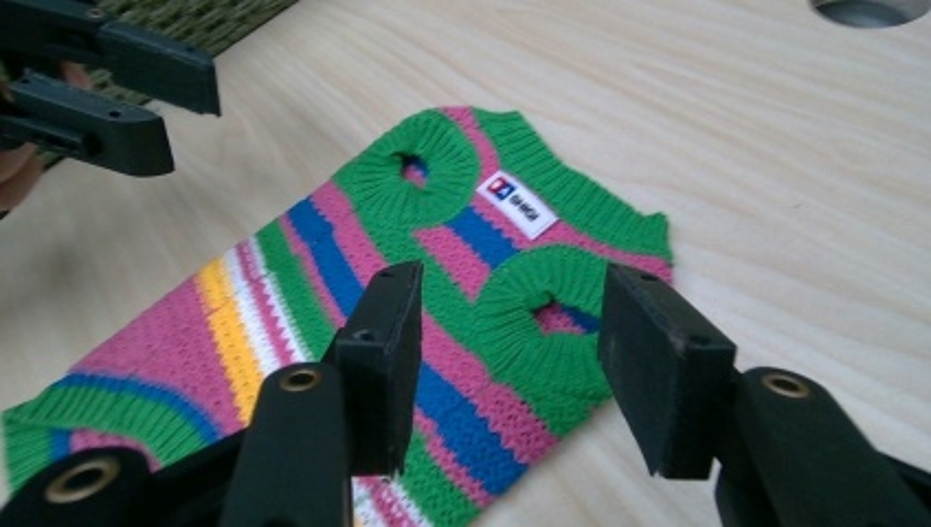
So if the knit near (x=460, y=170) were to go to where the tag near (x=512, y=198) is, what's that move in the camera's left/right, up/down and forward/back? Right: 2.2 centimeters, down: 1.6 centimeters and back: 2.0 centimeters
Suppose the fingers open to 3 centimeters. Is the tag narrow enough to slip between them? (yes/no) Yes
